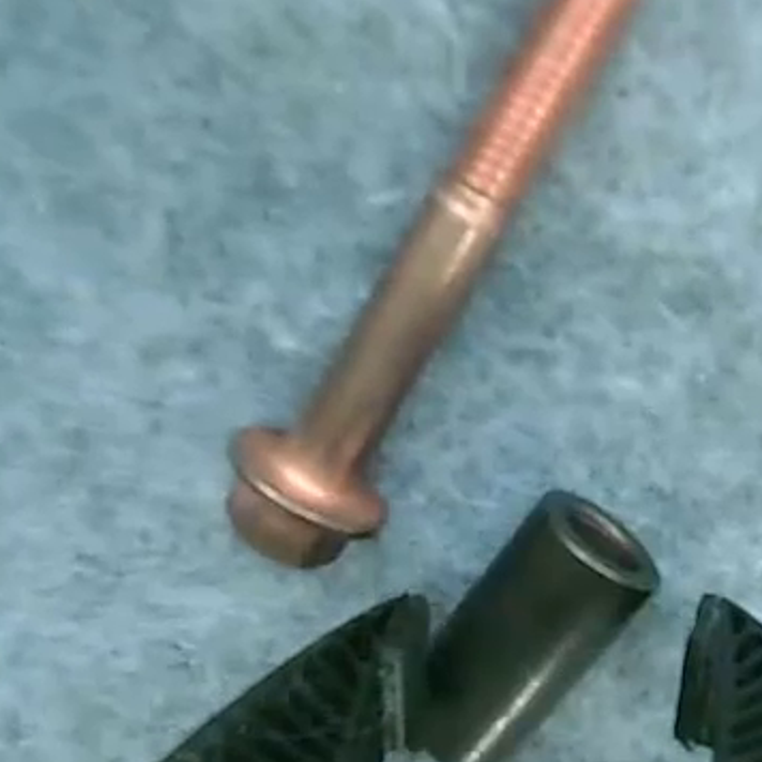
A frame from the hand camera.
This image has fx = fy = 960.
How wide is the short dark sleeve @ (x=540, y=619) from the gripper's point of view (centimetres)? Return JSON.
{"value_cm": 1.7}

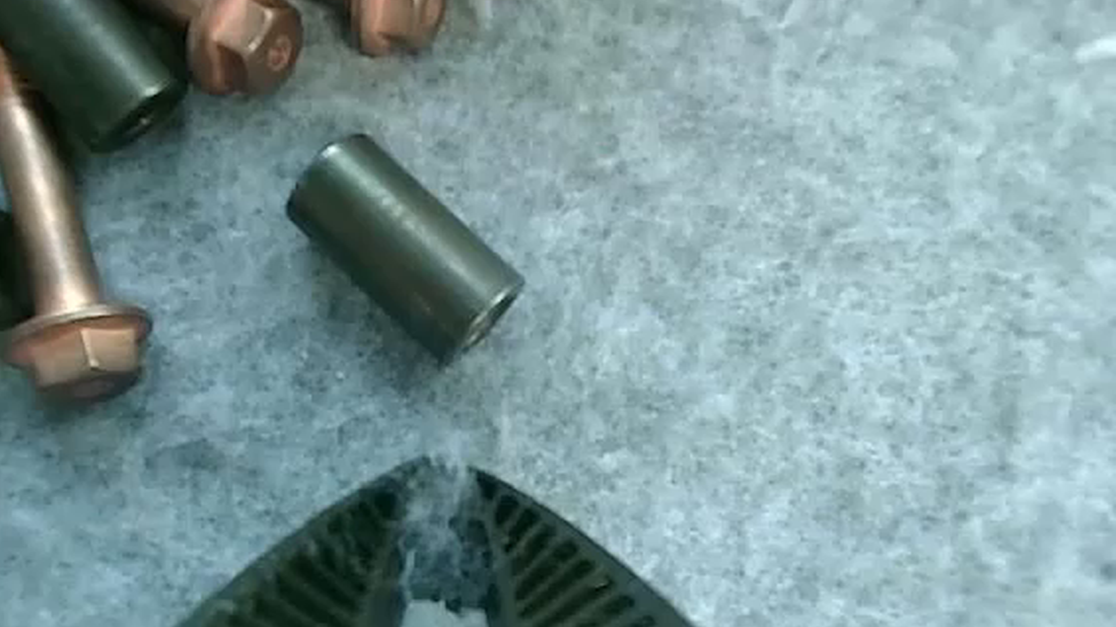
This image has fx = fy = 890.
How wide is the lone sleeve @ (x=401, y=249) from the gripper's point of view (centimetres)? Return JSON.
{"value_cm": 1.7}

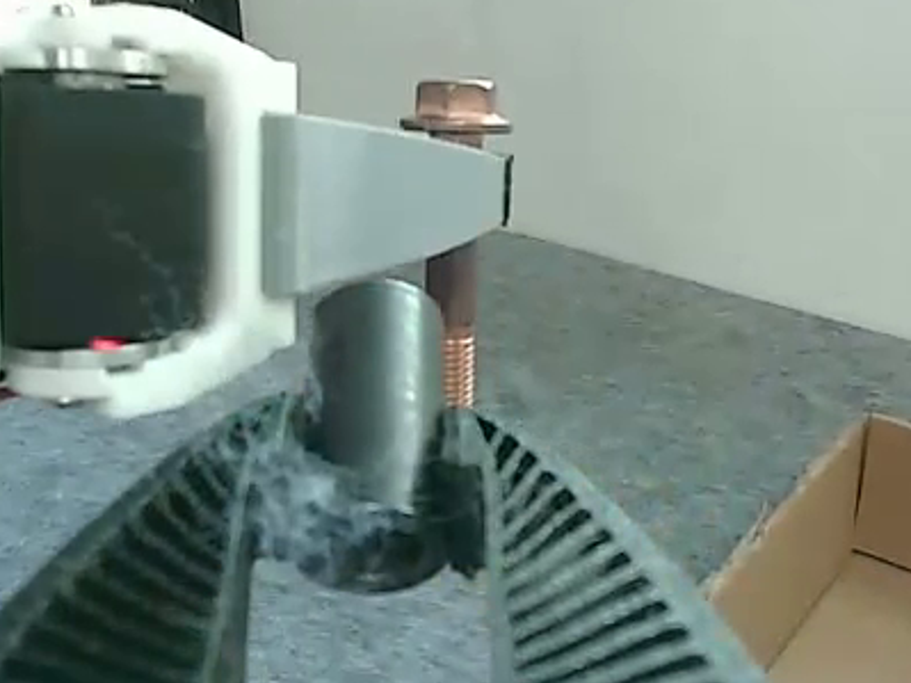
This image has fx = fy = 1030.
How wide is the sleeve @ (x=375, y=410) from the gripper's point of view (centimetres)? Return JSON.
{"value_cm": 1.4}

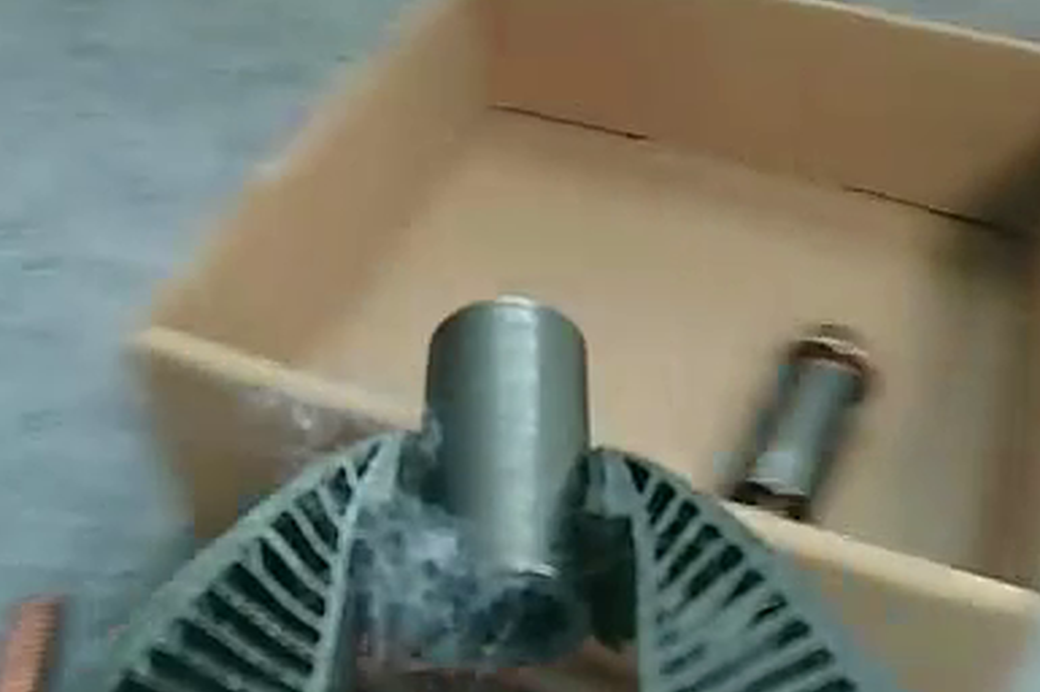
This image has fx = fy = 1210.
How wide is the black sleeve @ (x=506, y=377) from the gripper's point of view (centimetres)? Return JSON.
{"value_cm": 1.4}

